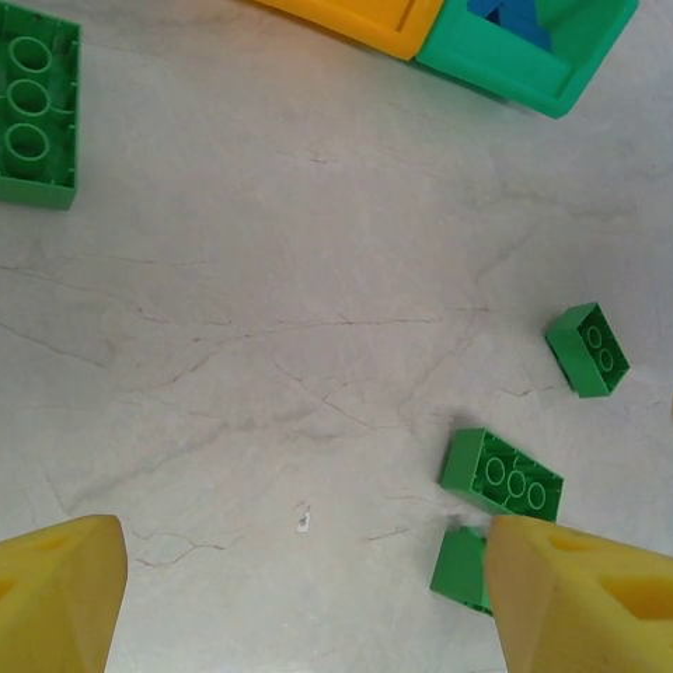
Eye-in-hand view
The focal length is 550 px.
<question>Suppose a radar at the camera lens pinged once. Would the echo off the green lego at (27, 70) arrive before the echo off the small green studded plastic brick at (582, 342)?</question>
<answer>yes</answer>
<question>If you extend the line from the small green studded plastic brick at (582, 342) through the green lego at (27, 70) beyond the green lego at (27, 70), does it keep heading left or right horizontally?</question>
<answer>left</answer>
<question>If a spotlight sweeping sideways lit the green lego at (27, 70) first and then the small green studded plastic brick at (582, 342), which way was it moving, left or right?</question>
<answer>right</answer>
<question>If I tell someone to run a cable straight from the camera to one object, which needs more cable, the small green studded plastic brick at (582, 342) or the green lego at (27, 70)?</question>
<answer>the small green studded plastic brick</answer>
